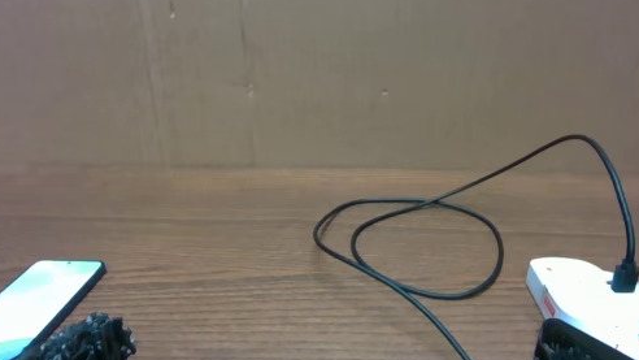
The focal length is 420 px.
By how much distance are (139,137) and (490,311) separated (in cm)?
54.3

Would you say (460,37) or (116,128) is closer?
(460,37)

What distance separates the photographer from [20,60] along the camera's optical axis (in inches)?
24.36

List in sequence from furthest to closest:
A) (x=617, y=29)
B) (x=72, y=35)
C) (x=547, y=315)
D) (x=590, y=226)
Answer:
(x=72, y=35)
(x=617, y=29)
(x=590, y=226)
(x=547, y=315)

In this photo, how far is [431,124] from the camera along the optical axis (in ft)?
1.92

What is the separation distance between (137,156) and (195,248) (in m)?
0.28

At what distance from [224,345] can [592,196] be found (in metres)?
0.48

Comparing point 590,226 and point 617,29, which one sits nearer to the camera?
point 590,226

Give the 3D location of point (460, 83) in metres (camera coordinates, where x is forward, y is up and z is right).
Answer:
(0.557, 0.128, 0.189)

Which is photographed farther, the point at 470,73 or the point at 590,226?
the point at 470,73

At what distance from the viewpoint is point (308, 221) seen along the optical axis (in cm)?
49.8

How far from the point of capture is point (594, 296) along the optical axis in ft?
0.97

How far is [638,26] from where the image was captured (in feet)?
1.64

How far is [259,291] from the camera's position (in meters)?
0.39

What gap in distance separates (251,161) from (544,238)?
16.14 inches

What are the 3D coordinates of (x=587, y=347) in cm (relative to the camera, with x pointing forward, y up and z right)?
(7.6, -3.1, 5.0)

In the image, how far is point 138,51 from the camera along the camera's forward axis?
591 mm

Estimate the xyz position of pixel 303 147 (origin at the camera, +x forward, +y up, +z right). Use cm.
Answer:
(62.4, 4.8, -2.3)

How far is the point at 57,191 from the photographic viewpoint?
0.60 m

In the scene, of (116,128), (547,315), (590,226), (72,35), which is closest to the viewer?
(547,315)

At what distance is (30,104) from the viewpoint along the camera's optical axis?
647 millimetres

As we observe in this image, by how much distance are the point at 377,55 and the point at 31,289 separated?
0.46 meters

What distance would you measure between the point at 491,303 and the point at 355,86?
33.5cm
